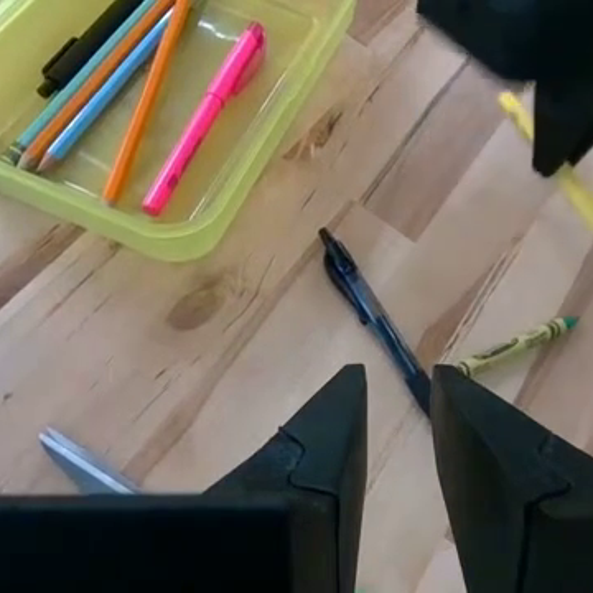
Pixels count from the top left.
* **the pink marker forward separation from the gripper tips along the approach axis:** 223 mm.
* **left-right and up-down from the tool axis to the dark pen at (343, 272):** Left 17 mm and down 24 mm.
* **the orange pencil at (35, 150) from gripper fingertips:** 237 mm.
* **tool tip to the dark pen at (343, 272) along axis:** 164 mm.
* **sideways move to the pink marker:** Left 75 mm.
